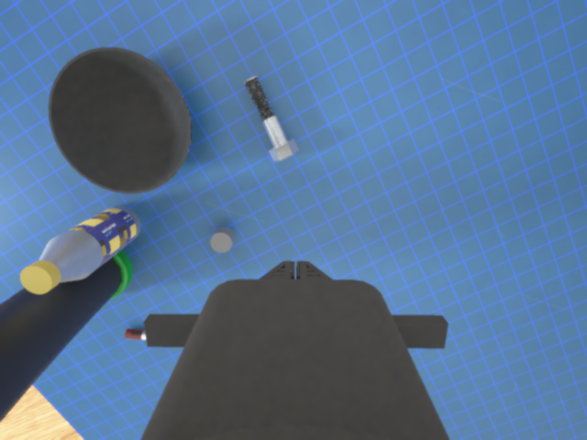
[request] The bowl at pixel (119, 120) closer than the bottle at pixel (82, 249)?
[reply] nope
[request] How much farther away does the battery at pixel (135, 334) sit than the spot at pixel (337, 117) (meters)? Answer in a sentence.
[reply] The battery at pixel (135, 334) sits 0.087 metres further back.
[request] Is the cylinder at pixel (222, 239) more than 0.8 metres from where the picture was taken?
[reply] nope
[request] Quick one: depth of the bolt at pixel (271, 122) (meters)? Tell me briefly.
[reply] Approximately 0.422 metres.
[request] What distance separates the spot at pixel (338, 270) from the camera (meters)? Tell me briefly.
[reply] Close to 0.510 metres.
